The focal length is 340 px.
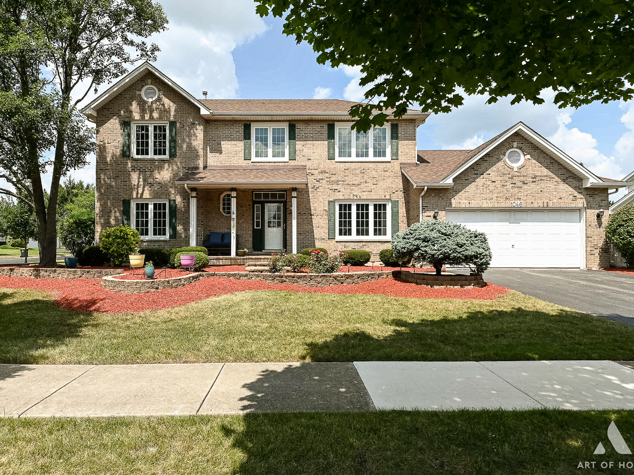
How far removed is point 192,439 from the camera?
2.96 meters

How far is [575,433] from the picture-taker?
10.6 ft

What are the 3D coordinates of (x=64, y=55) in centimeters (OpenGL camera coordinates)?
(-1018, 735, -1314)

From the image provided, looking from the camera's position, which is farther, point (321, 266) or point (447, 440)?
point (321, 266)

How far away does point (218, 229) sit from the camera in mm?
16197

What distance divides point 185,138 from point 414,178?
10.7 metres

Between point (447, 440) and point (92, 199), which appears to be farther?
point (92, 199)

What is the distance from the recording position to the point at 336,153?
16.1 meters

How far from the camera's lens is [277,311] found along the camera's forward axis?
25.6 feet

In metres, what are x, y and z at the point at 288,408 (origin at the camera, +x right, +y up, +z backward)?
(-0.30, -1.80, -3.54)

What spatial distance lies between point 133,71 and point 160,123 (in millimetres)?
2480

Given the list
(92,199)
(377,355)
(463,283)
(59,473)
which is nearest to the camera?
(59,473)

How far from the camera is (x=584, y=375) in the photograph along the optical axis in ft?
15.3

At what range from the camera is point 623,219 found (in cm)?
1483

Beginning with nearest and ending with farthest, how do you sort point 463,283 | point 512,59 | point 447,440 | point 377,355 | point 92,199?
1. point 447,440
2. point 512,59
3. point 377,355
4. point 463,283
5. point 92,199

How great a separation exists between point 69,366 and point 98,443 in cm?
258

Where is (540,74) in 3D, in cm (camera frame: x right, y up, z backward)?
(250, 183, -391)

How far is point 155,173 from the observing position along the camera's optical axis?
15.7 meters

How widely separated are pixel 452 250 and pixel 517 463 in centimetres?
801

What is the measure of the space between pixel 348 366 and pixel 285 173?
1158 centimetres

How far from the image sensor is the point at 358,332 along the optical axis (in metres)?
6.49

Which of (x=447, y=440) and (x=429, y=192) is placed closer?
(x=447, y=440)

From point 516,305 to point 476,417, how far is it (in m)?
6.08
